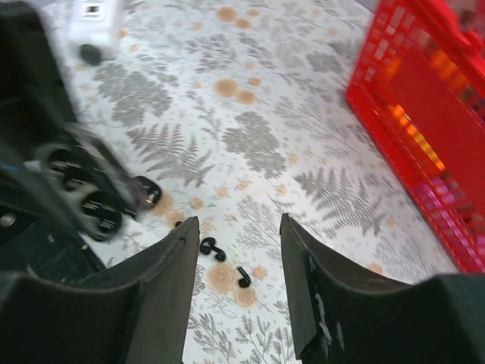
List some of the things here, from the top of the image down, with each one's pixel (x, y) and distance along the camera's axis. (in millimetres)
white plastic device: [94, 27], 510 mm
red plastic basket: [417, 86], 368 mm

